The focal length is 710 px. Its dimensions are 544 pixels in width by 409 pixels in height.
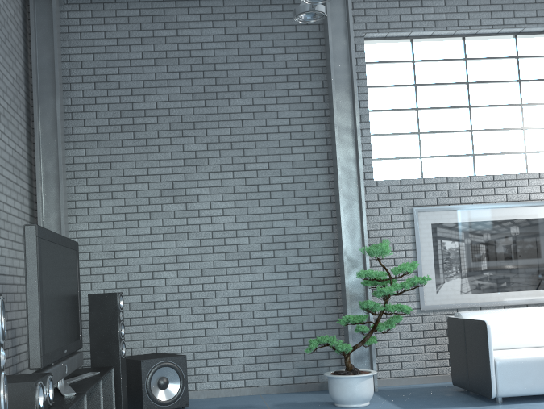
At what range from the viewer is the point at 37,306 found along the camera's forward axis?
11.9ft

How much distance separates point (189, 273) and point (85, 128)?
5.65ft

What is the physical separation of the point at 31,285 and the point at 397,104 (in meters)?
4.82

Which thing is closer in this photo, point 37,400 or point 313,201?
point 37,400

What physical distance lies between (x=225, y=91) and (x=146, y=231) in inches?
62.0

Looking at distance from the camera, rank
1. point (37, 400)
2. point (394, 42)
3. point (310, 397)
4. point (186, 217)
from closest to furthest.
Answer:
point (37, 400) < point (310, 397) < point (186, 217) < point (394, 42)

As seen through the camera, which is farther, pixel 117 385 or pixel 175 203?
pixel 175 203

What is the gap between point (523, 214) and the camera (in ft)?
23.8

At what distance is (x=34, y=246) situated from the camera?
365cm

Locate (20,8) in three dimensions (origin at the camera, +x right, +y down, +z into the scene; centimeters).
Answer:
(-234, -182, 663)

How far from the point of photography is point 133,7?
7.08m

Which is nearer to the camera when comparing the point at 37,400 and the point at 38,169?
the point at 37,400

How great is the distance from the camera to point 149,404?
5.93 m

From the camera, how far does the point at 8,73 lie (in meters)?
6.00

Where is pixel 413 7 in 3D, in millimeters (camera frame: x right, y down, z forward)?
(1423, -1976, 7399)

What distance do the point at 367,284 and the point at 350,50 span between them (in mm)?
2382

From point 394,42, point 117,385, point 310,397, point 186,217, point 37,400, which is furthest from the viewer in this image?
point 394,42

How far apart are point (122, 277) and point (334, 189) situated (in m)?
2.22

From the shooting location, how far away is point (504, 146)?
297 inches

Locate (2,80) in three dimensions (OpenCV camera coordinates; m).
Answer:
(-2.20, -1.02, 5.79)

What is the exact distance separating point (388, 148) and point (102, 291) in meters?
3.19

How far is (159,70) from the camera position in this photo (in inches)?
277

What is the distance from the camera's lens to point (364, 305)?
5751 millimetres
